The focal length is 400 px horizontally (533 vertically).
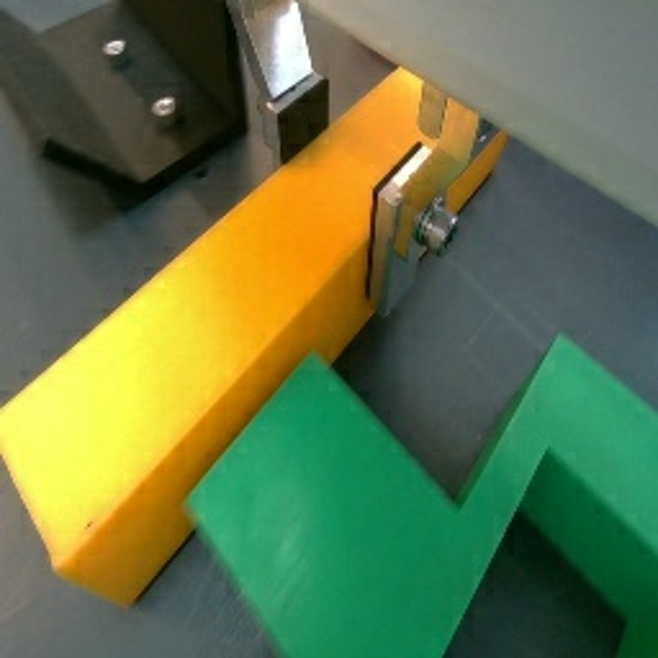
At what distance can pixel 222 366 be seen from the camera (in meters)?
0.097

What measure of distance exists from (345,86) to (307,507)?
0.180 meters

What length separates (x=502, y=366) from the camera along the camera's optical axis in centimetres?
14.8

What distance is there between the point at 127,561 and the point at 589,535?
12.0 cm

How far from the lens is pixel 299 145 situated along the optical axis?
0.458ft

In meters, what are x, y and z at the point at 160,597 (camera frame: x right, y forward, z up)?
(-0.046, 0.114, -0.058)

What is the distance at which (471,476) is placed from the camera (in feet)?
0.381

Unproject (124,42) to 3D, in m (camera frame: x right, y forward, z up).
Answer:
(-0.108, 0.218, 0.118)

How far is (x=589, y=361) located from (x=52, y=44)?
0.274 m

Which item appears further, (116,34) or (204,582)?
(116,34)

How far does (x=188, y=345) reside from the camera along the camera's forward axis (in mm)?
99

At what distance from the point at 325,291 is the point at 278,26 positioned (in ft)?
0.213

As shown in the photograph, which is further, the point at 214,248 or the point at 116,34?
the point at 116,34

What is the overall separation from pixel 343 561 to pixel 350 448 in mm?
20

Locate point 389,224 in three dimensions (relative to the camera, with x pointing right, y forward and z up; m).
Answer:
(0.018, 0.107, 0.021)

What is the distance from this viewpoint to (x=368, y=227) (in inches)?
4.65

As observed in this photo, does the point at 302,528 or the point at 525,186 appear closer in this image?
the point at 302,528

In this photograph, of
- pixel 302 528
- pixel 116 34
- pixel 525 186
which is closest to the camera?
pixel 302 528

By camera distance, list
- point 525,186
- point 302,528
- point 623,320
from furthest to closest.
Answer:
point 525,186, point 623,320, point 302,528

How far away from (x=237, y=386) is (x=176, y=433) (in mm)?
16

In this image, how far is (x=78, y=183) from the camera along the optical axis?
182mm

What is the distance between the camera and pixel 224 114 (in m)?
0.194

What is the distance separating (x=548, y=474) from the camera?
109 millimetres
